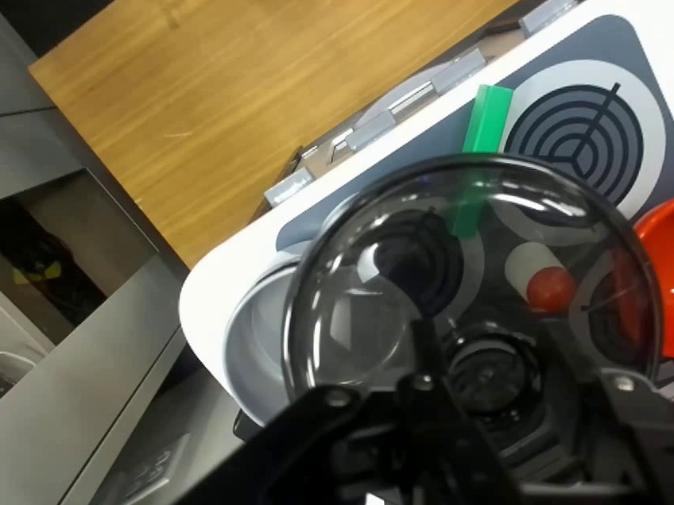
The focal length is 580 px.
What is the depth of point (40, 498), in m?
0.581
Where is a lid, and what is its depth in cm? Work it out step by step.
Position in the image: (504, 306)
Endpoints: (299, 268), (658, 298)
Apparent size = sqrt((658 - 299)^2 + (298 - 268)^2) = 360 px
Real size: about 11.3 cm
Distance from the camera = focal length * real size / apparent size = 580 * 11.3 / 360 = 18.2 cm
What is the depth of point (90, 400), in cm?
72.6
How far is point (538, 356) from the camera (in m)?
0.169
